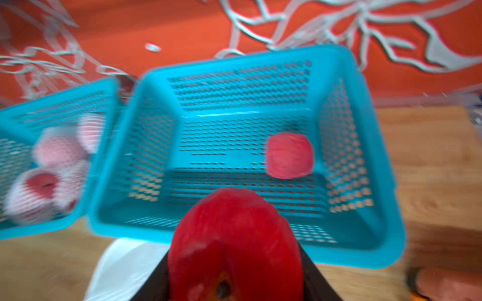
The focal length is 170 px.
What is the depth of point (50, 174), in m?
0.32
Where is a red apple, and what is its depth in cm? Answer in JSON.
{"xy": [235, 251], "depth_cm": 6.1}
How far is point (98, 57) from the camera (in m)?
0.34
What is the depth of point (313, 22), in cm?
23.8
